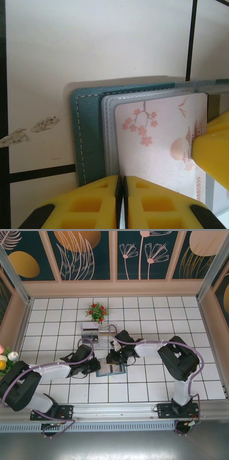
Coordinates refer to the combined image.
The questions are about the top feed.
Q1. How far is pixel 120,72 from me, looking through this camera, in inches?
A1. 3.7 inches

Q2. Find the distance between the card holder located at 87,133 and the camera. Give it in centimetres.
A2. 8.6 centimetres

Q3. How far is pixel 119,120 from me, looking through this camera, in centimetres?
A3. 8.8 centimetres

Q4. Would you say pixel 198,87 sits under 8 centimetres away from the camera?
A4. no

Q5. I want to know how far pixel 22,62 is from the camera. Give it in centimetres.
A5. 7.2 centimetres

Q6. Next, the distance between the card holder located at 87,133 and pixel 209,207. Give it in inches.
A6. 4.1 inches

